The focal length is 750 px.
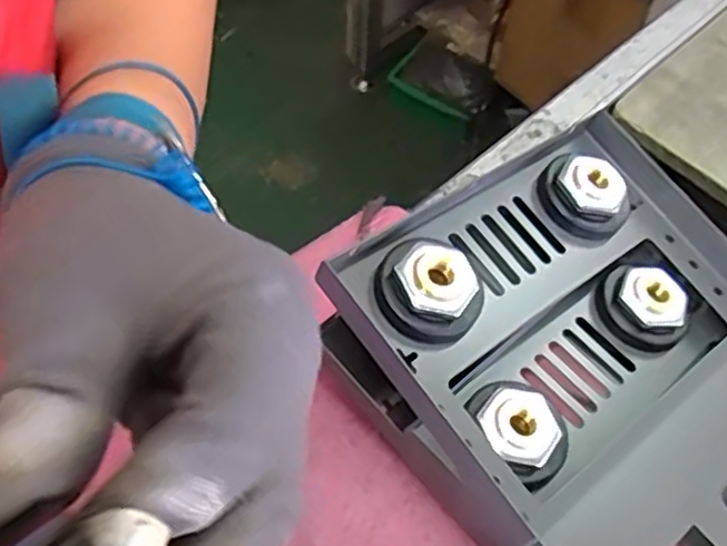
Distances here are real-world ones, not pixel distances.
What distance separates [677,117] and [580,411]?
0.678ft

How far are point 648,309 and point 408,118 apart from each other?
1.127 meters

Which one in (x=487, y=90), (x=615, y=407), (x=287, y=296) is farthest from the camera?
(x=487, y=90)

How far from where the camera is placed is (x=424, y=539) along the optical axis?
270 millimetres

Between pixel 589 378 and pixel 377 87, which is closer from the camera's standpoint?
pixel 589 378

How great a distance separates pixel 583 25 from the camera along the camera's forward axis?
1072mm

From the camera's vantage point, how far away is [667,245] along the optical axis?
0.313 m

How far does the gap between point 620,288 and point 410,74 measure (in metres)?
1.121

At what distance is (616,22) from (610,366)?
87.2 centimetres

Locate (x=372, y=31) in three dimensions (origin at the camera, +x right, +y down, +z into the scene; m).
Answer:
(0.016, -0.437, 1.358)

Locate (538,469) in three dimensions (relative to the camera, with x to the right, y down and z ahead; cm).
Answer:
(5.9, 6.6, 25.3)

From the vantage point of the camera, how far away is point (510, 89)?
4.313 feet

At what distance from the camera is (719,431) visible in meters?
0.275

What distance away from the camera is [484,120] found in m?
1.317

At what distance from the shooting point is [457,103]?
1319 mm

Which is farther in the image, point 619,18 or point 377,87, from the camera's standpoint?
point 377,87

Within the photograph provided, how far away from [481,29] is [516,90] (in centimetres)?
16.0

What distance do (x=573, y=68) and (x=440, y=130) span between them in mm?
301

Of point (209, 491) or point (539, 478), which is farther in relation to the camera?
point (539, 478)

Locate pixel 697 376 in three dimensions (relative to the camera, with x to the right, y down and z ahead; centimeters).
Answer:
(13.0, 4.0, 29.3)

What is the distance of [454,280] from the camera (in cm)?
25.5

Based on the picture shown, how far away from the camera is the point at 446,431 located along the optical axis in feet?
0.761

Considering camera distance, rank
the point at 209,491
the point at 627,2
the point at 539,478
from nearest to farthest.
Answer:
the point at 209,491 < the point at 539,478 < the point at 627,2
